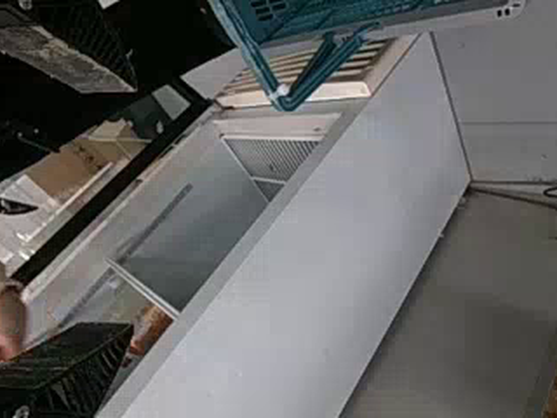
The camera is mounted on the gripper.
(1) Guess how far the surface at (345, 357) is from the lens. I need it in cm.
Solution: 75.2 centimetres
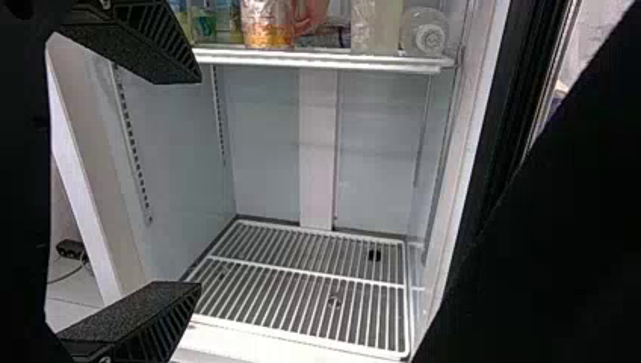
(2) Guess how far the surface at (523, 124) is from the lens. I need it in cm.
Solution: 24.9 centimetres
